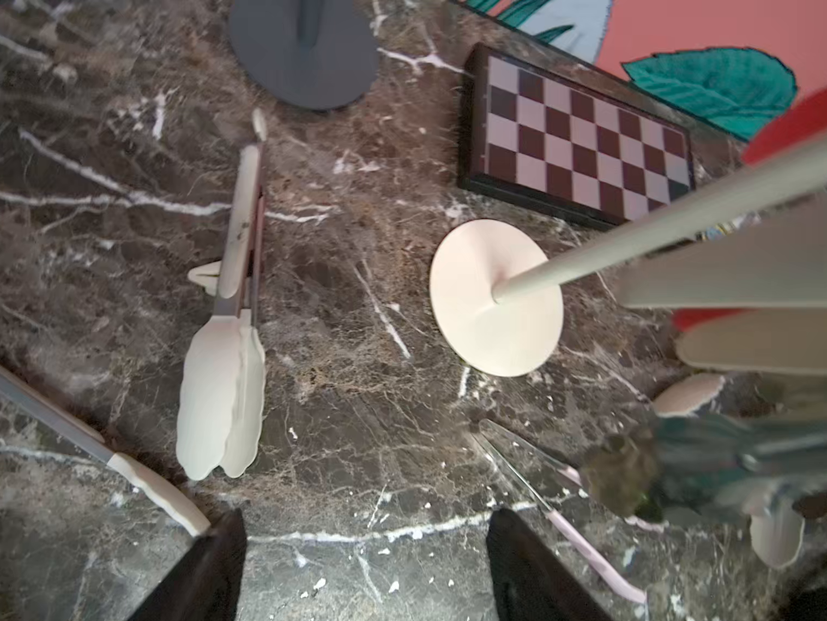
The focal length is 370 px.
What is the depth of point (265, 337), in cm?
27.8
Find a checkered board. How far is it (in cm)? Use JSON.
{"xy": [578, 130], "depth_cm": 37.8}
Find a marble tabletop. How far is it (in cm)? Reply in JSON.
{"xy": [328, 408], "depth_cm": 27.9}
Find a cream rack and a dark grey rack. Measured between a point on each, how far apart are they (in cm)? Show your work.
Cream rack: at (496, 298), depth ≈ 33.1 cm
Dark grey rack: at (305, 61), depth ≈ 33.6 cm
Offset in the image plane ≈ 26.6 cm
Depth offset = 33.6 − 33.1 = 0.5 cm
Straight-line distance = √(offset in the image plane² + depth offset²) = √(26.6² + 0.5²) = 26.6 cm
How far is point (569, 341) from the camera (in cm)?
35.3
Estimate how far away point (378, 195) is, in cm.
33.2
